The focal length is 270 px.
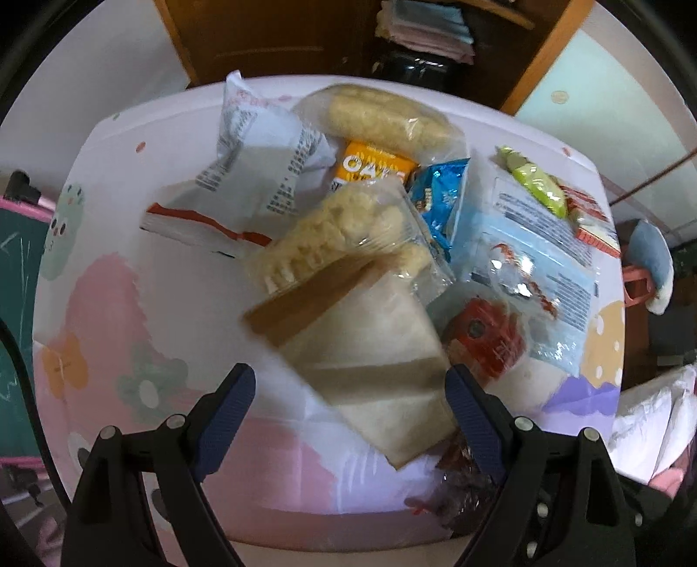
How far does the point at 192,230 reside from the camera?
4.28 inches

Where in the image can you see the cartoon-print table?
(109, 305)

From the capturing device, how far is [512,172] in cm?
14.4

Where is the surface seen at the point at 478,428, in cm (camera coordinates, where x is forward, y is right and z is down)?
(7.6, 4.6, 4.6)

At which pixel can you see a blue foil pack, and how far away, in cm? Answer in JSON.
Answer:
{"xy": [436, 196], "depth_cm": 13.5}

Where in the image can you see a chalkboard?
(18, 262)

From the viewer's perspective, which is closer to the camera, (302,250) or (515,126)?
(302,250)

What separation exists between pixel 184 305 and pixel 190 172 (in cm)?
10.4

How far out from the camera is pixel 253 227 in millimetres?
117

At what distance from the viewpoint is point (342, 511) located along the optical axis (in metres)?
0.138

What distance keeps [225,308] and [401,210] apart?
117mm

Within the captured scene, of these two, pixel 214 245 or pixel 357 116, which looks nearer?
pixel 214 245

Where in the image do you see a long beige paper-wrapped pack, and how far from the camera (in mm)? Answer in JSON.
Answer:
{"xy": [370, 358], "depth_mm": 104}

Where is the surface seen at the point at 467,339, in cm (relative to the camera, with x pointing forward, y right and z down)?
(12.3, 6.0, 2.1)

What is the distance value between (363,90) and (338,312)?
0.159 m

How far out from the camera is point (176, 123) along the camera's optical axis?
0.175m

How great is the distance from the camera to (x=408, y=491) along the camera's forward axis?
0.141 m

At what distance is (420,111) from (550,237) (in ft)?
0.397

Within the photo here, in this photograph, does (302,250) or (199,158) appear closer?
(302,250)

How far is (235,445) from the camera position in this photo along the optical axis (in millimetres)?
143

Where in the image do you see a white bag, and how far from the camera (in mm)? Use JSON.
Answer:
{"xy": [262, 166], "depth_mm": 101}

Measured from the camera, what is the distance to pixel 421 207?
0.127 m

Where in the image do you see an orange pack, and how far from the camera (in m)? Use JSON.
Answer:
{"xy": [370, 168], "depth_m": 0.150}
